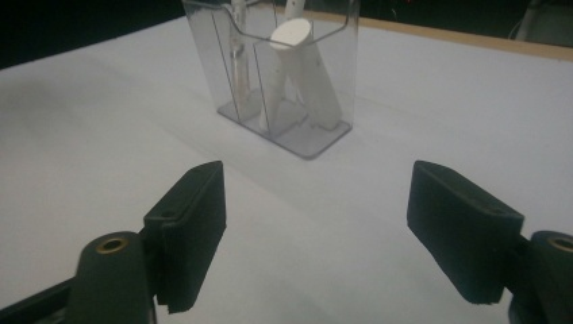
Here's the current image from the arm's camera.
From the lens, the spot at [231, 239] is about 17.5 centimeters away.
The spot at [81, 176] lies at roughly 23.3 centimeters from the camera.
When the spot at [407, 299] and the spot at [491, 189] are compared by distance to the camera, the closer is the spot at [407, 299].
